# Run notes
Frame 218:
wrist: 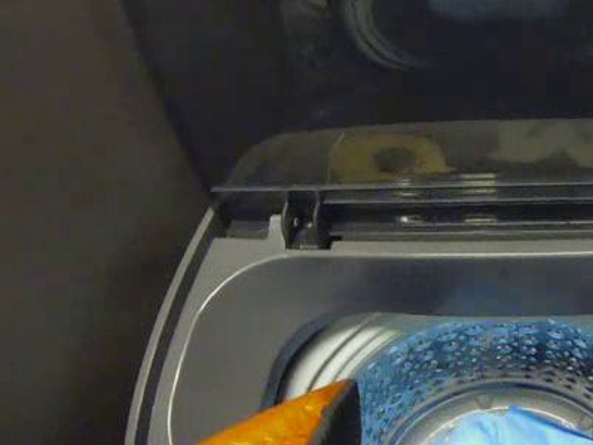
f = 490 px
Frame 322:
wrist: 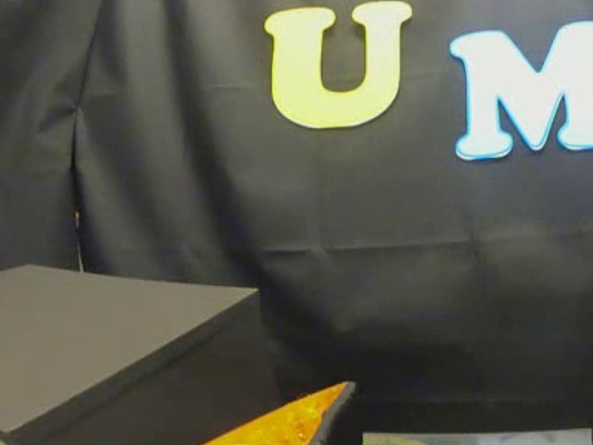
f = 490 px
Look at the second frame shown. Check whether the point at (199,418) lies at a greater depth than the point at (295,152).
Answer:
No
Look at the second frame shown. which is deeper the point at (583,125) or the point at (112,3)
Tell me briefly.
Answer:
The point at (112,3) is the farther one.
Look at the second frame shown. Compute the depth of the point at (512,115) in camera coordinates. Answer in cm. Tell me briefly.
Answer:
87.4 centimetres, roughly.
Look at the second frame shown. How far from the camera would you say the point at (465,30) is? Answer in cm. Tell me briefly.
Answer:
91.2 centimetres or so.
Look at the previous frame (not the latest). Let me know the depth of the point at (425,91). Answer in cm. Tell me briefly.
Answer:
It's about 23.5 centimetres away.
